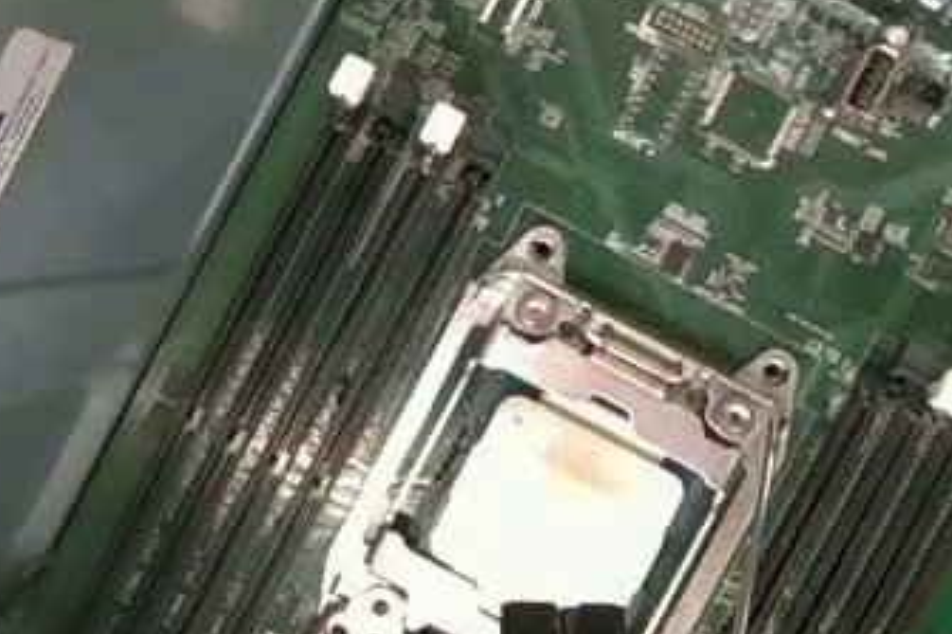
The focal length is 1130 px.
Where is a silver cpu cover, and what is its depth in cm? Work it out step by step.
Pixel: (566, 461)
Endpoints: (395, 420), (718, 588)
Size in pixels = sqrt((718 - 395)^2 + (588 - 420)^2) = 364 px
Real size: about 7.7 cm
Depth = focal length * real size / size in pixels = 1130 * 7.7 / 364 = 23.9 cm
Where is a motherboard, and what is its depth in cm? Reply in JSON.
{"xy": [680, 265], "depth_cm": 23.9}
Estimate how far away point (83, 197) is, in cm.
16.7
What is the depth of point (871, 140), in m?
0.239
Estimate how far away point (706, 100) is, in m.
0.240
